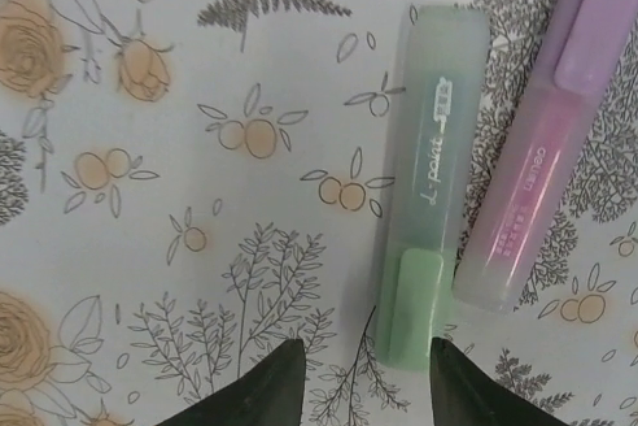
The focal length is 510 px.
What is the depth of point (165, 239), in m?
0.182
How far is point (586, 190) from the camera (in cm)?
17.5
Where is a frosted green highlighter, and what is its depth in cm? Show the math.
Pixel: (446, 52)
Endpoints: (400, 368), (453, 8)
Span in pixels = √((453 - 400)² + (368 - 8)²) = 364 px
True span ≈ 11.9 cm
Distance = focal length × true span / span in pixels = 510 × 11.9 / 364 = 16.7 cm
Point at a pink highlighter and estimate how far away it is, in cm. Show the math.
Pixel: (599, 3)
Endpoints: (516, 117), (582, 144)
Span in pixels = √((582 - 516)² + (144 - 117)²) = 71 px
True span ≈ 2.2 cm
Distance = focal length × true span / span in pixels = 510 × 2.2 / 71 = 15.8 cm
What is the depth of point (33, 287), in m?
0.188
